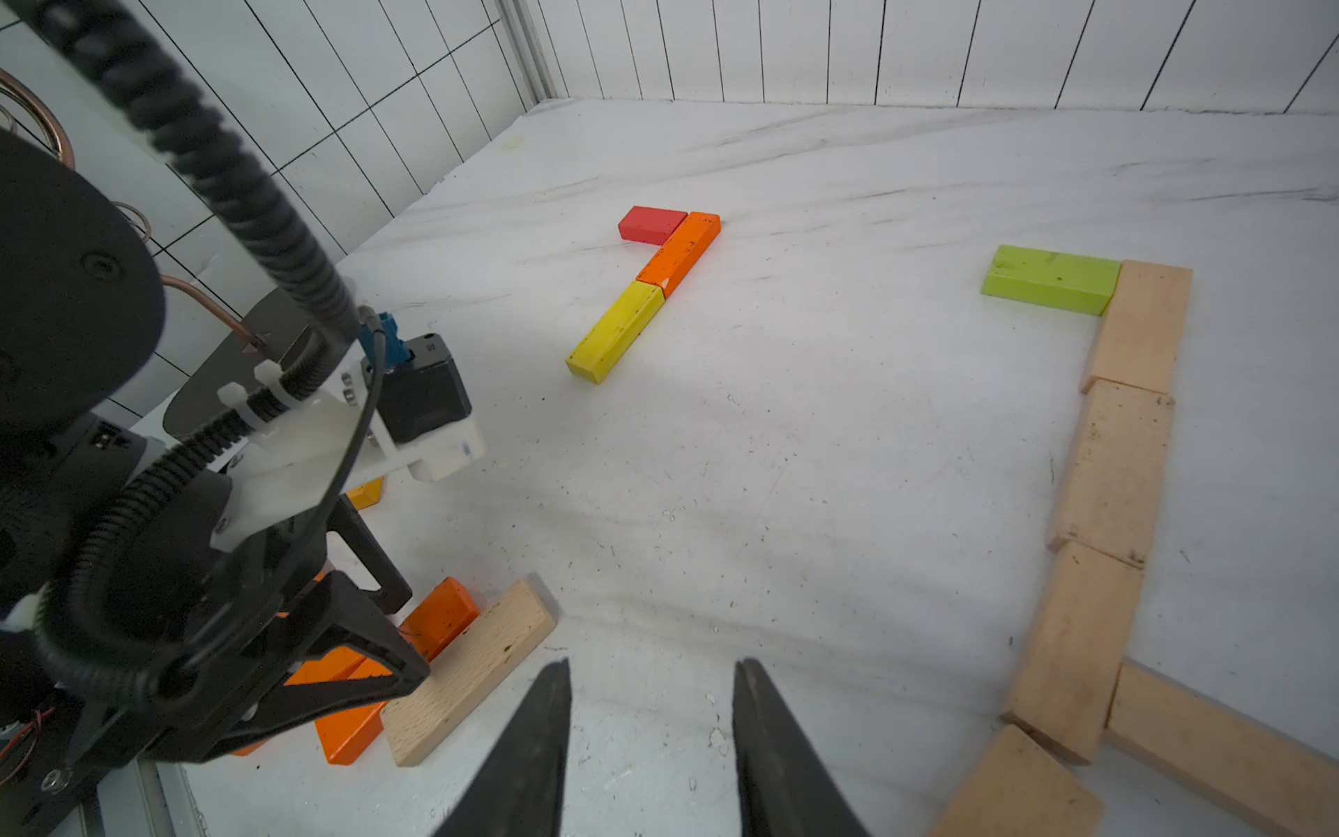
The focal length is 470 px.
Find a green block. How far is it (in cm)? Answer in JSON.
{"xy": [1057, 280], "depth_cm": 27.3}
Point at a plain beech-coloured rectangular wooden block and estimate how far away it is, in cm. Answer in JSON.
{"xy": [1057, 702], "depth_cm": 17.0}
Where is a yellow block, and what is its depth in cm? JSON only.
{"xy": [597, 353], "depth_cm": 34.0}
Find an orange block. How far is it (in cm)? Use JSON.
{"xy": [671, 263], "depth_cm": 37.9}
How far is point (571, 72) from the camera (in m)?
0.694
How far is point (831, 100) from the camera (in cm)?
50.9
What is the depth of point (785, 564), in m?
0.236
